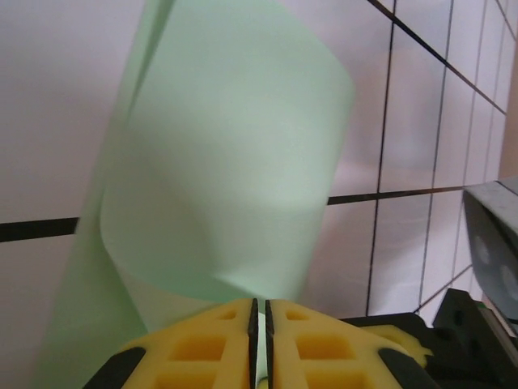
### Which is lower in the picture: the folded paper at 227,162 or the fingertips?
In the picture, the fingertips appear lower than the folded paper at 227,162.

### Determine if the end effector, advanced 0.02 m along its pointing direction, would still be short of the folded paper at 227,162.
Yes

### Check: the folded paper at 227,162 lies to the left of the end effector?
Yes

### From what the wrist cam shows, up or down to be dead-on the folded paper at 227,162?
Move the hand up.

